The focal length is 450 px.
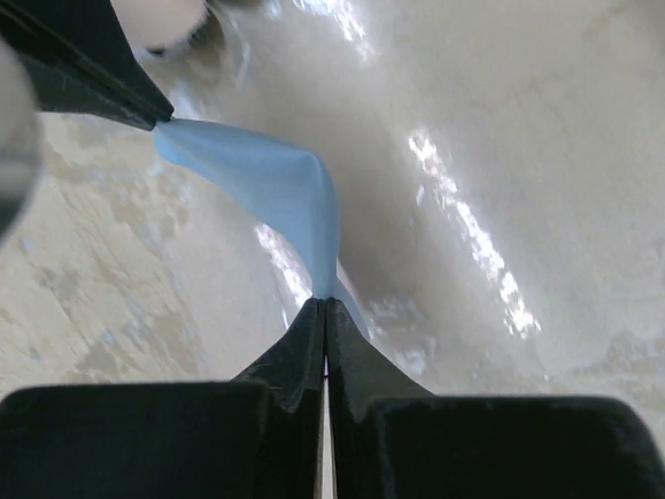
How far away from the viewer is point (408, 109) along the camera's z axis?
229 millimetres

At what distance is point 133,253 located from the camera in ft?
0.86

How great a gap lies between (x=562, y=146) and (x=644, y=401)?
136mm

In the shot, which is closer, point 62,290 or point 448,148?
point 448,148

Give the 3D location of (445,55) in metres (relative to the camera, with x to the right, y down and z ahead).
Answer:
(0.056, -0.096, 0.224)

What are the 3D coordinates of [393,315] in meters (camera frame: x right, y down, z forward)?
(0.033, 0.035, 0.243)

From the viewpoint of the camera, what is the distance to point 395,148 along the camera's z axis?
233mm

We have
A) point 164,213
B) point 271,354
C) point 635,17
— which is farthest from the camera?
point 164,213

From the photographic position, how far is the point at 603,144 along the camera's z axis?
217 millimetres

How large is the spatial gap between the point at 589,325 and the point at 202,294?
207 mm

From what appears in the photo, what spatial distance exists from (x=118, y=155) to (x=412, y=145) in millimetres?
165

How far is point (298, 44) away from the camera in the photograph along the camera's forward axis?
9.21 inches

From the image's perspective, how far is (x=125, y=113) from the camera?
133mm

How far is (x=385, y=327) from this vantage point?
24.4 centimetres

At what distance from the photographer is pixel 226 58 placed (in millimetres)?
241

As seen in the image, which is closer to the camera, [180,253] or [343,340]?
[343,340]

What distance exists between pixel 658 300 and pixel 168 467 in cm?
25.7

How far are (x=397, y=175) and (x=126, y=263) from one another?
6.46 inches

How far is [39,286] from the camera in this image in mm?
275

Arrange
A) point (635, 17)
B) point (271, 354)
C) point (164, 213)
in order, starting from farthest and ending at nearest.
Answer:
point (164, 213), point (635, 17), point (271, 354)

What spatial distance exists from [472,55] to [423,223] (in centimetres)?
8.6

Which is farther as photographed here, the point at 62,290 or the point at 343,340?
the point at 62,290

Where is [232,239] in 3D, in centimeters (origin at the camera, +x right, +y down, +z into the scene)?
(-5.6, -0.5, 25.2)
